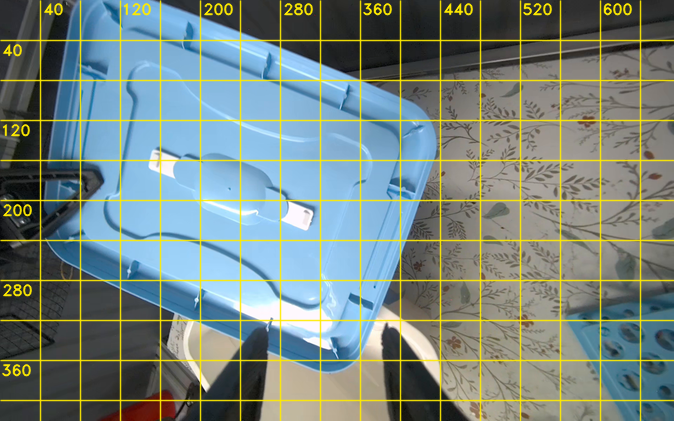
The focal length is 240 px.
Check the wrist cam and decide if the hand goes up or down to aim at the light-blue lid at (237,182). up
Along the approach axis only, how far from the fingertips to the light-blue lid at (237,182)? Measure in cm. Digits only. 12.3
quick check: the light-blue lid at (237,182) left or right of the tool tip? left
